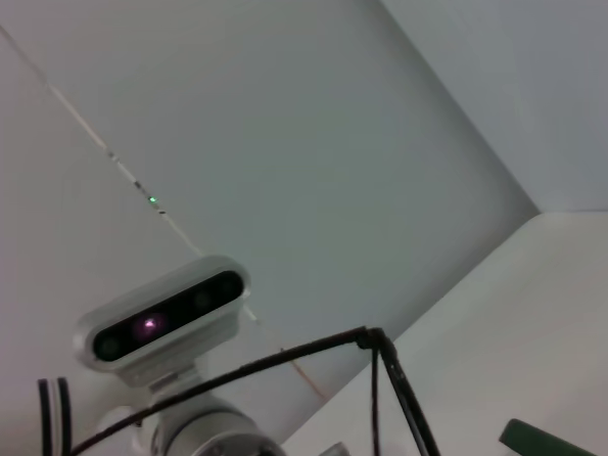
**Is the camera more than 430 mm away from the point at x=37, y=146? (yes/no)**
yes

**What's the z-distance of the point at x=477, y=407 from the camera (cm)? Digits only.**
56

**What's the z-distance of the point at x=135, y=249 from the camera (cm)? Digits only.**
71

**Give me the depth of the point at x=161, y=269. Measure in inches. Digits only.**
28

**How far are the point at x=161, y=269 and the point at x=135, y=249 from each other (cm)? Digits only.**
4

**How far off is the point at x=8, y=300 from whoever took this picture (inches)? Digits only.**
27

